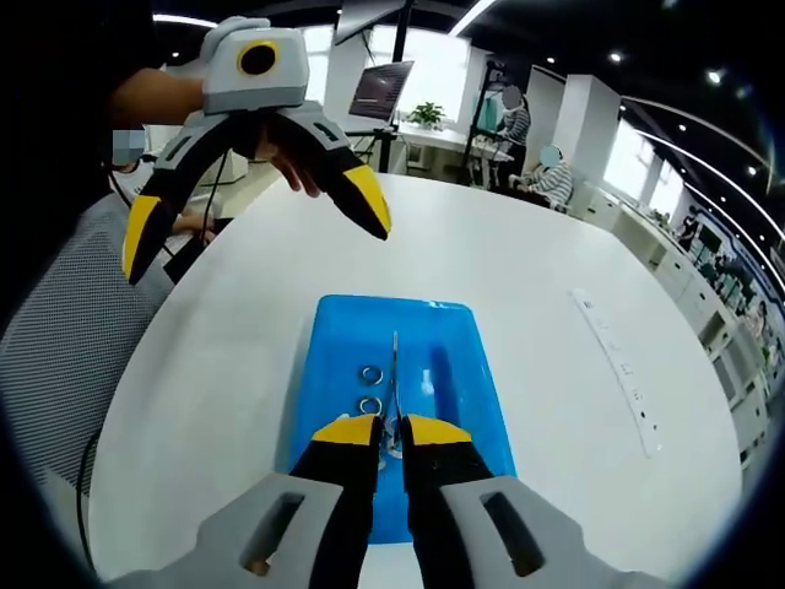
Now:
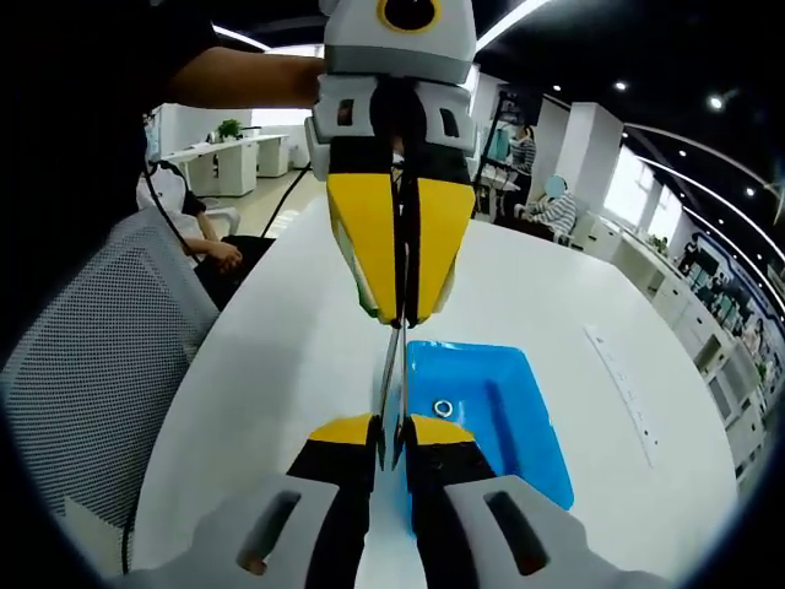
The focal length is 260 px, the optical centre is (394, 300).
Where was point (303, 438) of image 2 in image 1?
[225, 400]
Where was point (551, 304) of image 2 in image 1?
[531, 265]
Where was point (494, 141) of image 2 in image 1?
[484, 111]
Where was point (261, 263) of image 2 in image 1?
[219, 238]
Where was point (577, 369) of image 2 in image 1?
[557, 336]
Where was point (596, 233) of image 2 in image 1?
[596, 206]
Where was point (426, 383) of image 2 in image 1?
[358, 345]
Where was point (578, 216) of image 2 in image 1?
[575, 187]
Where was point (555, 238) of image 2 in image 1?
[551, 207]
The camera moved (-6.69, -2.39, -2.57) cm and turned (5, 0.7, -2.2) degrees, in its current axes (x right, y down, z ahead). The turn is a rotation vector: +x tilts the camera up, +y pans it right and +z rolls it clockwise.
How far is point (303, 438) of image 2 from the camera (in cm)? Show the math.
In image 1: (225, 400)
Lens distortion: too large to triangulate
Depth by eye ≈ 18.1 cm
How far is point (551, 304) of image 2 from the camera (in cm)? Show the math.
In image 1: (531, 265)
Lens distortion: too large to triangulate
Depth by eye ≈ 42.6 cm
